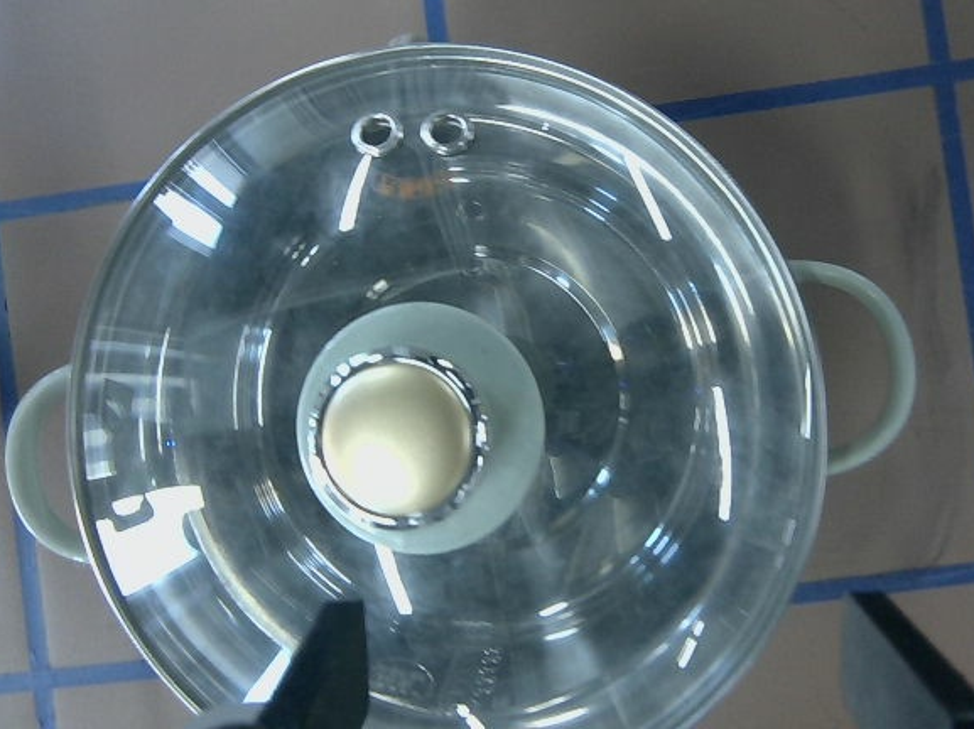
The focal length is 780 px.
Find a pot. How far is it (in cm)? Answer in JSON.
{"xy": [446, 348], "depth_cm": 21.3}
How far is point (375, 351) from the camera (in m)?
0.20
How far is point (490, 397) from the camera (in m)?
0.21
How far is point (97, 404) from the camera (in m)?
0.26
